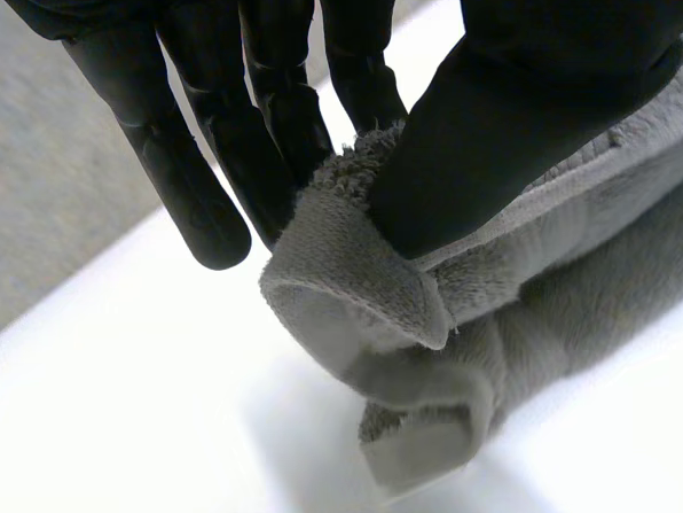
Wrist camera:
Operator: Tell me the distance between the camera and the spot at pixel [290, 481]. I need it in m. No need to be exact. Answer in a sentence.
Robot: That's 0.23 m.
Operator: I want to know how far the spot at pixel [133, 327] is from the camera. I need it in m. No need to be exact. Tell me briefly.
Robot: 0.43 m.
Operator: How far away does the spot at pixel [196, 298] sit from the point where this was shot (m)? No need to be exact. Tell me briefly.
Robot: 0.41 m.
Operator: Between the spot at pixel [227, 476] and the spot at pixel [130, 149], what's closest to the camera? Tell me briefly.
Robot: Should be the spot at pixel [227, 476].
